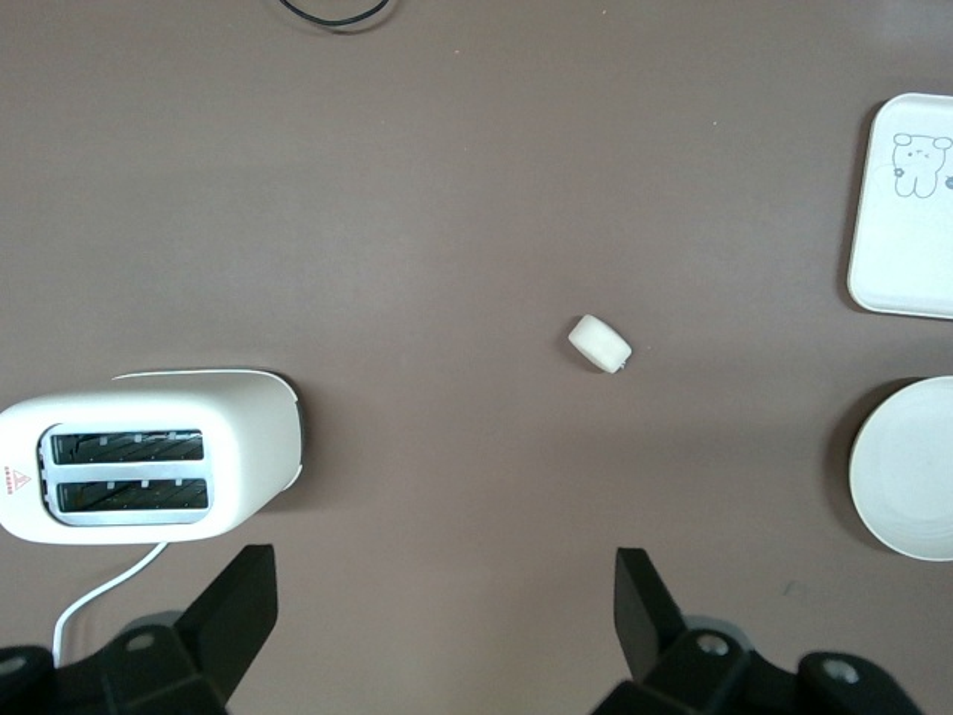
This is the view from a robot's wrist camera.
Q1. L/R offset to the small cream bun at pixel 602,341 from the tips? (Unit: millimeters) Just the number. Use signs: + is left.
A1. -131

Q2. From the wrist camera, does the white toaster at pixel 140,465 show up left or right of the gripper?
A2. left

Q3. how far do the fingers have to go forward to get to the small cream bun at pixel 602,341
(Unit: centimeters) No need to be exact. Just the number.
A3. 42

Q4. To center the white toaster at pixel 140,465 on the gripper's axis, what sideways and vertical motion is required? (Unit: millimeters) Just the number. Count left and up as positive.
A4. 271, -49

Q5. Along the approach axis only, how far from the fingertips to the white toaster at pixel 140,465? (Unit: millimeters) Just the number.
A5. 305

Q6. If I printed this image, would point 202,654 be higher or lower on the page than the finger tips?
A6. lower

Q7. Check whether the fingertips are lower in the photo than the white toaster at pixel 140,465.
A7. yes

